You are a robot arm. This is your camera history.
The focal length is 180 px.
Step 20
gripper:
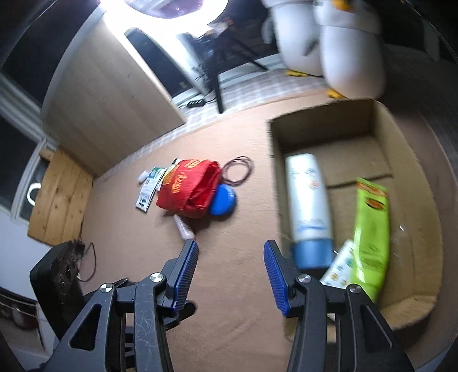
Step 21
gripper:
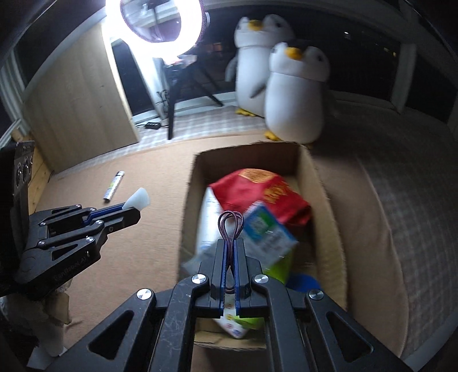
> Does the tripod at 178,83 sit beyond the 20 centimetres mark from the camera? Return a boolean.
True
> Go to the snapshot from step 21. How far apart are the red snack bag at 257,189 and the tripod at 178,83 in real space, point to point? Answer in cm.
35 centimetres
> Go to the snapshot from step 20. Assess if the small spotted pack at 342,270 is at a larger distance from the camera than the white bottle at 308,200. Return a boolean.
False
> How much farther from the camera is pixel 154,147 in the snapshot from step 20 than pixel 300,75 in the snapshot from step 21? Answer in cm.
26 centimetres
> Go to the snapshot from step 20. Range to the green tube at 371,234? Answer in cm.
13 centimetres
